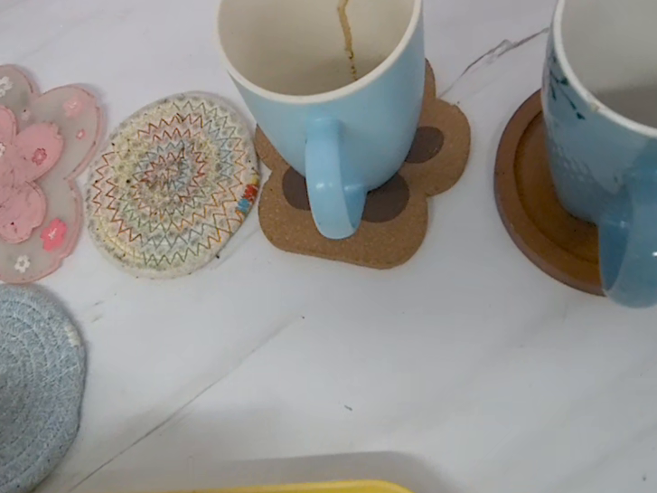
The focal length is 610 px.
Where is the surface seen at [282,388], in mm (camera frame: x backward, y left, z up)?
(-297, 23, -63)

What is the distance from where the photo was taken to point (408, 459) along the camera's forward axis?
277 millimetres

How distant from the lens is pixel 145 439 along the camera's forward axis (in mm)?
302

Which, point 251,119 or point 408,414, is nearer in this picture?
point 408,414

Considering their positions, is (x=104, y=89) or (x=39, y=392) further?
(x=104, y=89)

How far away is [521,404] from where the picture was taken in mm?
275

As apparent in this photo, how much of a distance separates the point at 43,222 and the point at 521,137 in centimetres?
27.1

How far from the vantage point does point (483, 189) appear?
1.020 ft

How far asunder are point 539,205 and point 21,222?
29.1cm

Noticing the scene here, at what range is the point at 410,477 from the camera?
274 millimetres

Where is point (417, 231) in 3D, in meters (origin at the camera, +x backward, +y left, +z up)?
(-0.305, -0.043, 0.008)

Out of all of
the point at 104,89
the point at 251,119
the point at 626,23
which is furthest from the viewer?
the point at 104,89

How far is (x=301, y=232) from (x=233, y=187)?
0.048 m

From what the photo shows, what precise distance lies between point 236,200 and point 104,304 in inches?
3.52

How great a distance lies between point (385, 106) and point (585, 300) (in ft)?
0.432

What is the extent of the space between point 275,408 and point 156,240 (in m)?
0.109

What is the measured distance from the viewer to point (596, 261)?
0.926ft

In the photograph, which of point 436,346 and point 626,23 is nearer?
point 626,23

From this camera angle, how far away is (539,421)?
0.890 ft

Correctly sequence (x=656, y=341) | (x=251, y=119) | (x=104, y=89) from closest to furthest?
(x=656, y=341), (x=251, y=119), (x=104, y=89)

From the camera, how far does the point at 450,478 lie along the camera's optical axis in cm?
27.1

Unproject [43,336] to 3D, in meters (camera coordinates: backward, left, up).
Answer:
(-0.325, 0.153, -0.044)

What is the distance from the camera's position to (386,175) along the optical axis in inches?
11.59
